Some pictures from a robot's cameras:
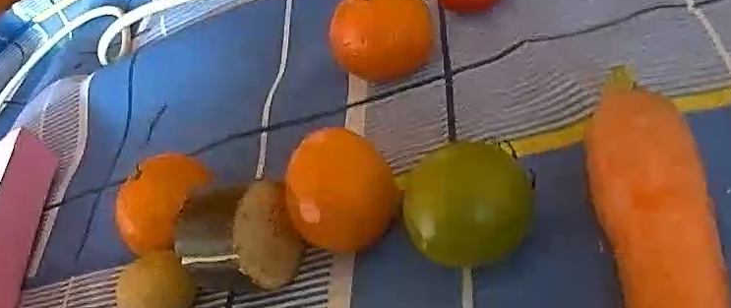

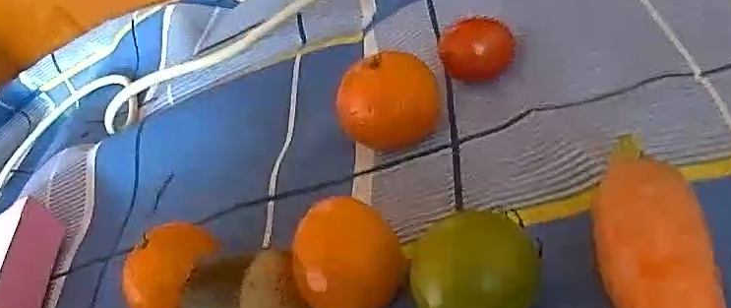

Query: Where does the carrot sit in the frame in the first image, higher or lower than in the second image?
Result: higher
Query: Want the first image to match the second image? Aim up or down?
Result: up
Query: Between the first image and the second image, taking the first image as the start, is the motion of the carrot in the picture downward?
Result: yes
